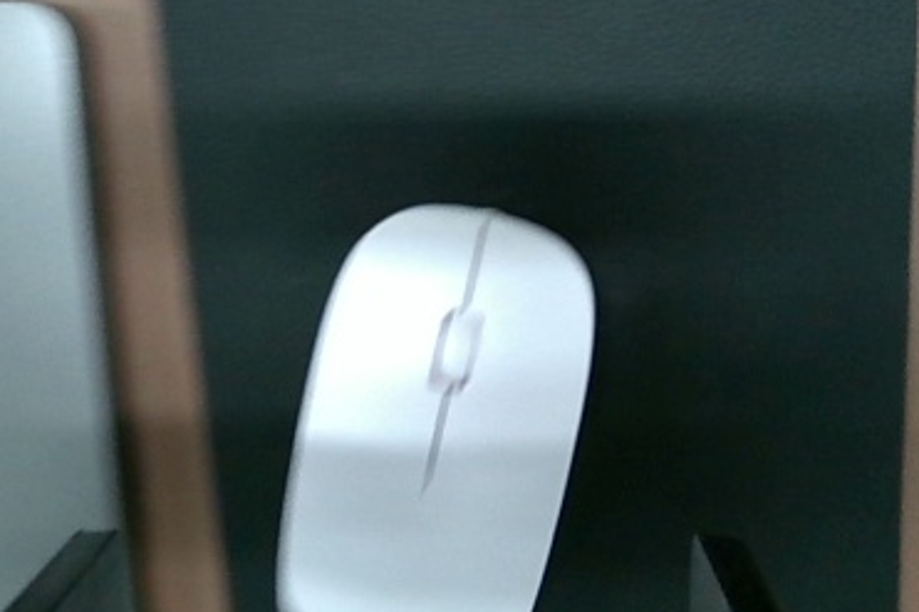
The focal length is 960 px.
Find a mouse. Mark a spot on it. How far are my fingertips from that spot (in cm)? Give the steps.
Where the fingertips would meet: pixel (410, 557), depth ~ 16.4 cm
Mouse: pixel (454, 343), depth ~ 21.3 cm
Forward = object depth - fingertip depth = 21.3 - 16.4 = 4.9 cm
Right of the fingertips ~ 0.7 cm
Down from the fingertips ~ -2.9 cm
Distance = sqrt(forward**2 + right**2 + down**2) = sqrt(4.9**2 + 0.7**2 + (-2.9)**2) = 5.7 cm
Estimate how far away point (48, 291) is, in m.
0.215
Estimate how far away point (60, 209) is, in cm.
21.1
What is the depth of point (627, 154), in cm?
20.9
